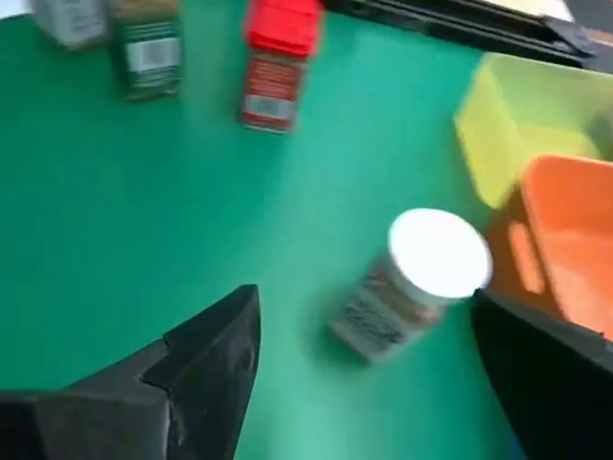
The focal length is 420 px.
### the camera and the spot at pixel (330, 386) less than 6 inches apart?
No.

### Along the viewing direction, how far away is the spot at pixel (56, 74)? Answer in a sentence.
The spot at pixel (56, 74) is at a depth of 13.0 inches.

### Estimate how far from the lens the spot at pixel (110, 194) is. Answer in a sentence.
The depth of the spot at pixel (110, 194) is 11.4 inches.

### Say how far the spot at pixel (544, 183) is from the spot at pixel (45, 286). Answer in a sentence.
distance from the spot at pixel (544, 183) to the spot at pixel (45, 286) is roughly 13.7 inches

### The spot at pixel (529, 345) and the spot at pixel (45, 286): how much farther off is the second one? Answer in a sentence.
Subtracting the depth of the spot at pixel (529, 345) from that of the spot at pixel (45, 286) gives 6.8 inches.

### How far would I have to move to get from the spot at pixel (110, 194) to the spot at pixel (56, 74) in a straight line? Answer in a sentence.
The spot at pixel (110, 194) and the spot at pixel (56, 74) are 4.8 inches apart.

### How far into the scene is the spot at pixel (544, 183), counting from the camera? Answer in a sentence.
The camera sees the spot at pixel (544, 183) at a depth of 12.0 inches.

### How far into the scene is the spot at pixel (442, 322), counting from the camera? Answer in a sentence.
The spot at pixel (442, 322) is at a depth of 11.5 inches.

